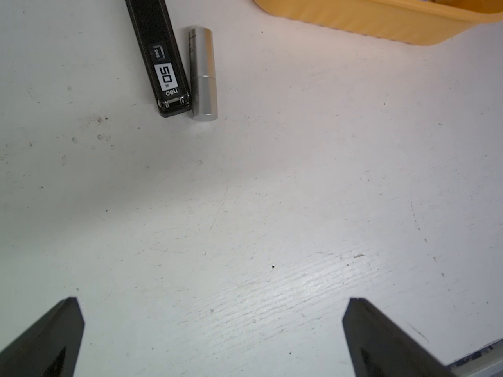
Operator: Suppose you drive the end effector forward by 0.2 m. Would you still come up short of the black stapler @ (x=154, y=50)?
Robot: no
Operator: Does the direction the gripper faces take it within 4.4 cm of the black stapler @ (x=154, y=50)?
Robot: no
